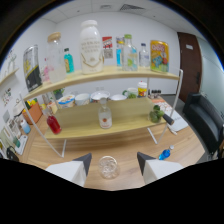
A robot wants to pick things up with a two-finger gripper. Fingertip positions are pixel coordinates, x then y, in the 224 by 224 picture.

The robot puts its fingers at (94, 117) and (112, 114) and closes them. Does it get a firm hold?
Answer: No

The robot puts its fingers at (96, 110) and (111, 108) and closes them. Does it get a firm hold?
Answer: Yes

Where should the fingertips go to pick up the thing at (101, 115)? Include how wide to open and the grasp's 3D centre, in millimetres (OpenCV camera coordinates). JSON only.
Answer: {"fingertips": [[96, 110], [112, 108]], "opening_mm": 45, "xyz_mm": [-22, -9, 244]}

